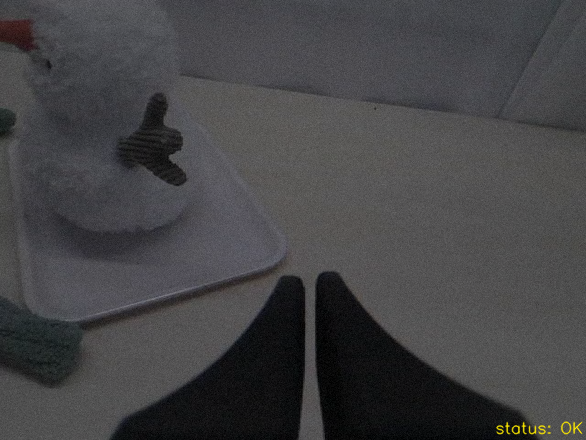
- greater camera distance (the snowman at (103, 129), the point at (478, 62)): point at (478, 62)
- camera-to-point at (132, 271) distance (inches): 13.9
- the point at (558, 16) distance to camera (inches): 24.8
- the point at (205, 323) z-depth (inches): 12.8
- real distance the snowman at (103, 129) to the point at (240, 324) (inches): 6.6
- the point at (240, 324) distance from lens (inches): 13.0
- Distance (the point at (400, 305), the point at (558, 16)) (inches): 20.2
